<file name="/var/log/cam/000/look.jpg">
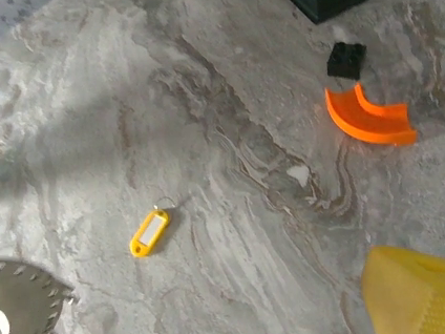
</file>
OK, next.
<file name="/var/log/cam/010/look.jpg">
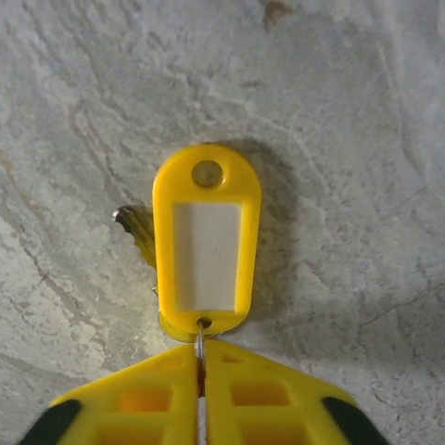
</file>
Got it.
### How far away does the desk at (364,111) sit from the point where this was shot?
around 6.5 cm

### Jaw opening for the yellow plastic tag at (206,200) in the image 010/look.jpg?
around 2.2 cm

